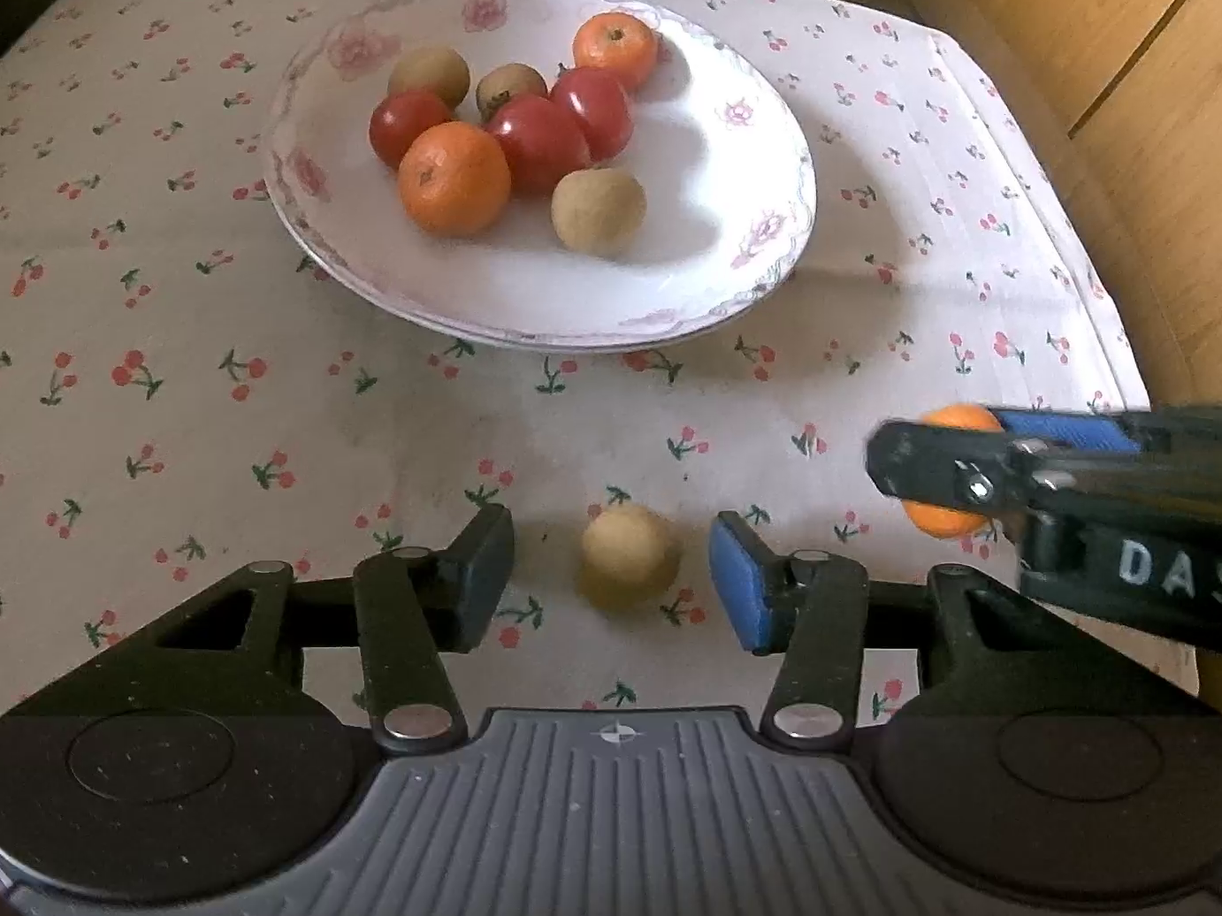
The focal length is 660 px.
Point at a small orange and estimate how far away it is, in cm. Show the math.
Location: (454, 176)
Edge pixels: (418, 226), (490, 136)
Size in pixels = √((490 − 418)² + (226 − 136)²) = 115 px
Physical size ≈ 3.4 cm
Distance = focal length × physical size ÷ size in pixels = 660 × 3.4 ÷ 115 = 19.5 cm
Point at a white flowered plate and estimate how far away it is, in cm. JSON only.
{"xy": [719, 156], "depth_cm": 24.3}
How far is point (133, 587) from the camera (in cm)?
13.5
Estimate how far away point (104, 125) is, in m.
0.199
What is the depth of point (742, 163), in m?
0.236
